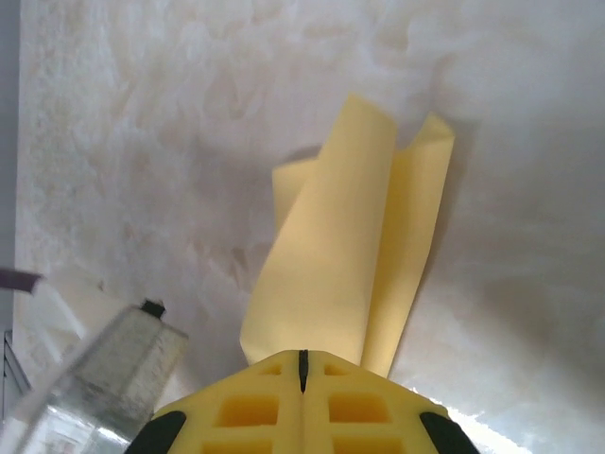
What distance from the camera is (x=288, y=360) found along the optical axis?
0.275 ft

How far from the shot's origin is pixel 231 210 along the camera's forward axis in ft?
0.621

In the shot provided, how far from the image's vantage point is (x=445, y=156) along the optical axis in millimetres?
114

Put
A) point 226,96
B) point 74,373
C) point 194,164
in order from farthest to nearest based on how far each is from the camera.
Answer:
point 194,164 > point 226,96 > point 74,373

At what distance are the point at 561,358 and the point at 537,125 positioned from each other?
62mm

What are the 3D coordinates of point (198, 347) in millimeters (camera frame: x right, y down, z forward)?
(-60, 67, 213)

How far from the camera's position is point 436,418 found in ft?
0.199

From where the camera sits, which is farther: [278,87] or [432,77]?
[278,87]

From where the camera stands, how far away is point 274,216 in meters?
0.168

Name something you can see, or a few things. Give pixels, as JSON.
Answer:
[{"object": "sheet", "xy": [331, 256]}]

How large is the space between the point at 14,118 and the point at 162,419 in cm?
64.3

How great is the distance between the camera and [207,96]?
20.1 cm

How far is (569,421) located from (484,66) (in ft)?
0.327

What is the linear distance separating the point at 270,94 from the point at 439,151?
0.086 metres

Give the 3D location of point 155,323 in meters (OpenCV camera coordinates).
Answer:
(-0.046, 0.029, 0.116)

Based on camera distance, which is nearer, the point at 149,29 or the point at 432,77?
the point at 432,77

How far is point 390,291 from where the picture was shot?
12.8 centimetres

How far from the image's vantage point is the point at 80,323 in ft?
0.357
